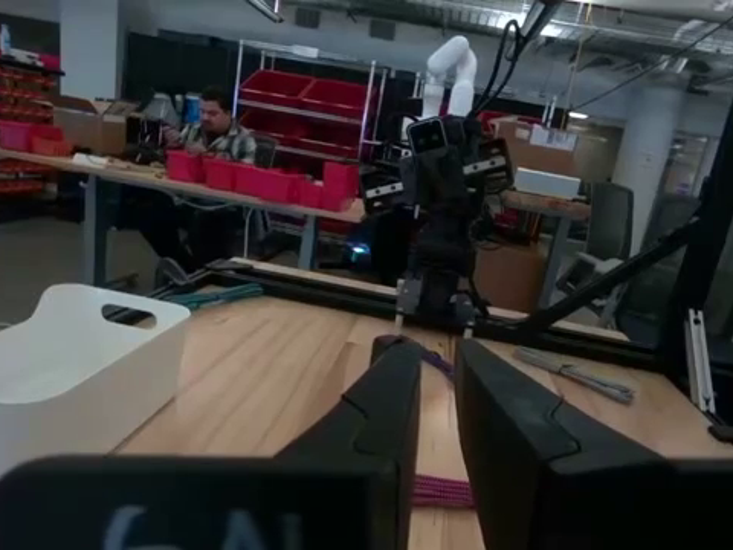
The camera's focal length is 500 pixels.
gap fingertips the white bin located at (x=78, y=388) ... 301 millimetres
